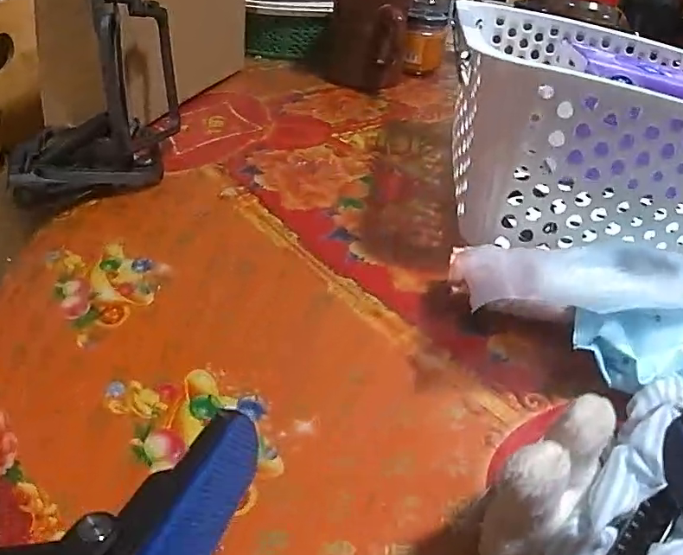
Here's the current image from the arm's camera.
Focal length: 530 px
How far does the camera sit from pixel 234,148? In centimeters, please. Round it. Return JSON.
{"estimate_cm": 41}
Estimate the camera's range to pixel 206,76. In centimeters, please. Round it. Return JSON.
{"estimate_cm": 49}
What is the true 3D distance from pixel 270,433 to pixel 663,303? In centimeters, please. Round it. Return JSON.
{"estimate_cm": 18}
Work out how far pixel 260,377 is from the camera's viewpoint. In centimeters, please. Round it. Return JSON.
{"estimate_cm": 23}
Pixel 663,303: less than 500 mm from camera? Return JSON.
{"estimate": true}
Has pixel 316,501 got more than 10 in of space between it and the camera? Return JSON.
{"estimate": false}
